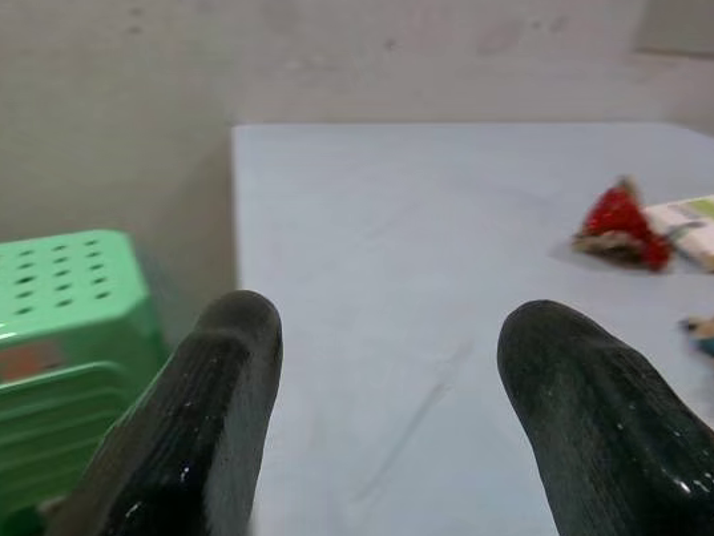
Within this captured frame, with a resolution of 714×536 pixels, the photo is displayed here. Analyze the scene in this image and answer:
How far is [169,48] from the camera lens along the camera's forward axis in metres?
0.813

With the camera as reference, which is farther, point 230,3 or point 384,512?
point 230,3

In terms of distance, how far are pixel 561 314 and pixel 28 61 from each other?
0.929 metres

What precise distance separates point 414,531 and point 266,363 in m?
0.137

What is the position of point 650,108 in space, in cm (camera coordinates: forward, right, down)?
(98.5, 53.3, -29.0)

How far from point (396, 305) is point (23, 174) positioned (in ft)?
2.459

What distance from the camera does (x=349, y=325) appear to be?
0.308 metres

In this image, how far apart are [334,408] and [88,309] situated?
0.457 meters

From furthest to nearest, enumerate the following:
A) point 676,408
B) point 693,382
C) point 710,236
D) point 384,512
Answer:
point 710,236 → point 693,382 → point 384,512 → point 676,408

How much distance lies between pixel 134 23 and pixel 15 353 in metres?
0.514

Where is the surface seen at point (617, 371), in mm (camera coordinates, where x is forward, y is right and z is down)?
(71, 34, 14)

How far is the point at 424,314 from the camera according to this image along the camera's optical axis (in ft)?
1.059

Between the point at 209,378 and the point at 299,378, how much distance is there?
20.0cm

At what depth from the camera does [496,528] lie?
19.7 cm

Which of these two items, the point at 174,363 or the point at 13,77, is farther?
the point at 13,77

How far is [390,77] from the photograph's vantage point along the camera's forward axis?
872 mm

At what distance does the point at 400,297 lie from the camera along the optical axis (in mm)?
342

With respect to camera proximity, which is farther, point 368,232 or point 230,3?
point 230,3

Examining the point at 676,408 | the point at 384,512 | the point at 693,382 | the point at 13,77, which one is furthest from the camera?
the point at 13,77

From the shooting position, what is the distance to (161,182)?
86.0 cm

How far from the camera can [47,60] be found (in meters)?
0.797

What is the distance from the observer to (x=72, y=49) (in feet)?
2.621

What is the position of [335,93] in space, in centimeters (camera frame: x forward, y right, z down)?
(86.7, -3.4, -27.8)
